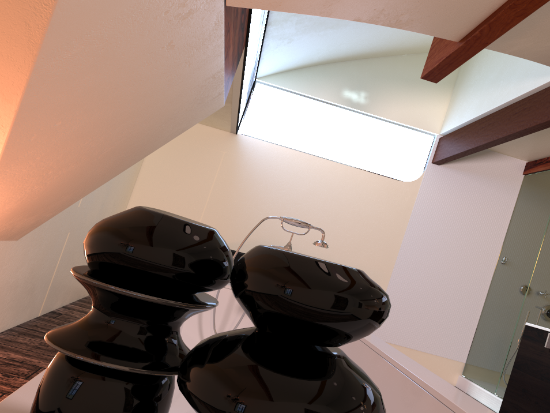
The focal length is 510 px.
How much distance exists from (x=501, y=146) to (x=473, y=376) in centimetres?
238

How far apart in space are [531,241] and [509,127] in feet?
4.97

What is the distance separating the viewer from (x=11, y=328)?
9.90ft

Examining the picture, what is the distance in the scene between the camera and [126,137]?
225 centimetres

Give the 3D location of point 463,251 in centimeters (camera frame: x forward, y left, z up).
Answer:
(543, -200, -48)

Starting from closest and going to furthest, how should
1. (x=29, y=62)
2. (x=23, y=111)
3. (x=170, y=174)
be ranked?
(x=29, y=62) → (x=23, y=111) → (x=170, y=174)

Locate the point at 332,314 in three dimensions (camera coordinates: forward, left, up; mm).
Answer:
(322, -37, -69)

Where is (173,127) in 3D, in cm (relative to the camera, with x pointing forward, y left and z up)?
(259, 51, 40)

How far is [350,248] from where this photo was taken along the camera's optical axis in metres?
5.32

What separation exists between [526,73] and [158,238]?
436 cm

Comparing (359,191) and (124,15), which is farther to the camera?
(359,191)

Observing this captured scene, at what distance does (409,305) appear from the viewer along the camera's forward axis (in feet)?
17.5

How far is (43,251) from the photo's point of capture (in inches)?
124

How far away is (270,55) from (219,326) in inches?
127

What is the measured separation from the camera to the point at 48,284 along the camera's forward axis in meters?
3.45

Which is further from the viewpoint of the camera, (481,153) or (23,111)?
(481,153)

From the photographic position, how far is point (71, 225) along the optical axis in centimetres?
352

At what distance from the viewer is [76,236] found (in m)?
3.74

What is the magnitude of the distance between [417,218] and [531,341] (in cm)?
322

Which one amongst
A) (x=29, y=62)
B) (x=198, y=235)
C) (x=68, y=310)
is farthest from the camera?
(x=68, y=310)

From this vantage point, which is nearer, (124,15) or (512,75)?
(124,15)

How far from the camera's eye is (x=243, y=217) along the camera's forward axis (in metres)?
5.23

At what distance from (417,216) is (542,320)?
1.57 meters
